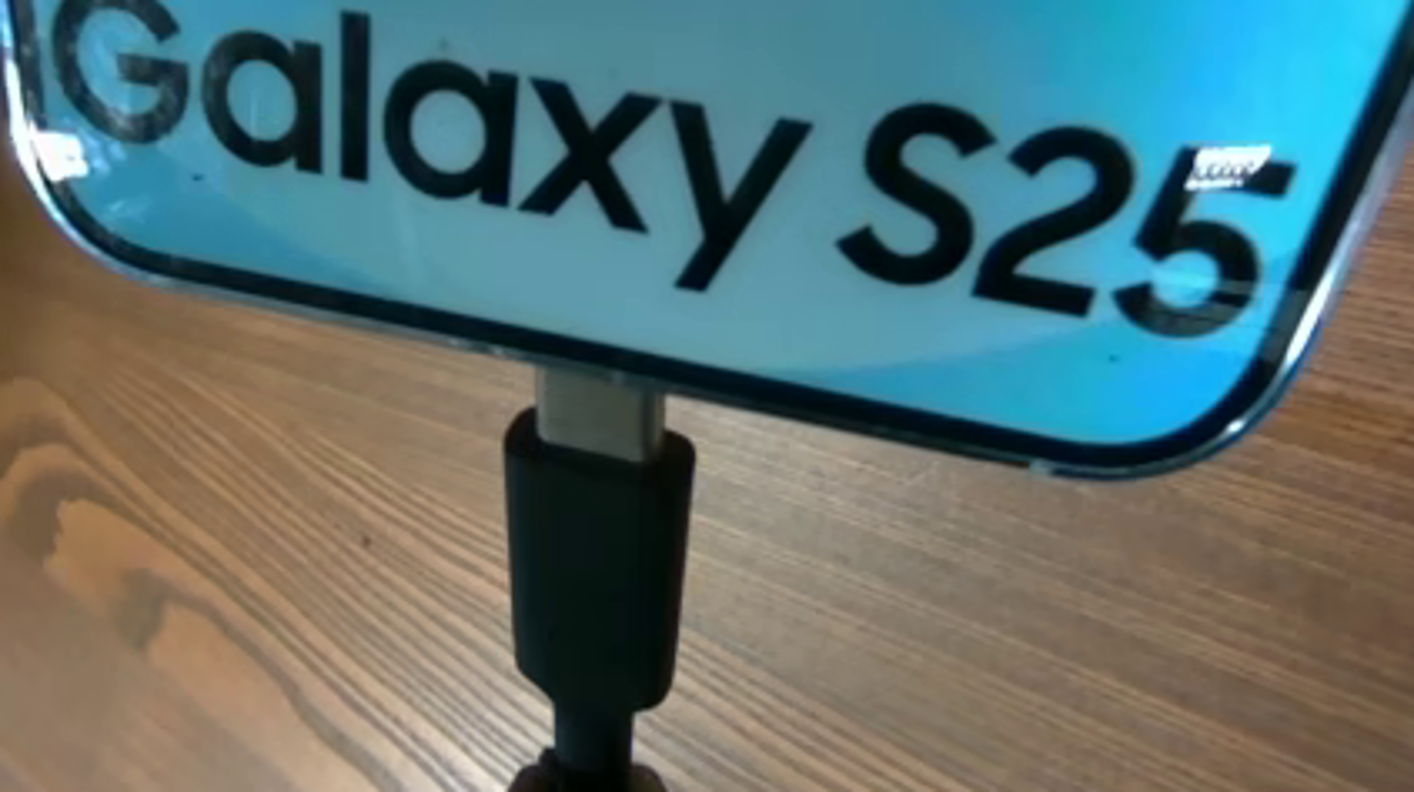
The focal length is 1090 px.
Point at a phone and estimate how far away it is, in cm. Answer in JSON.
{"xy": [864, 125], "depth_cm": 5.0}
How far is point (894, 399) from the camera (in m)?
0.055
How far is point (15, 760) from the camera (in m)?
0.640
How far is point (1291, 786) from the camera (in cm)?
27.0
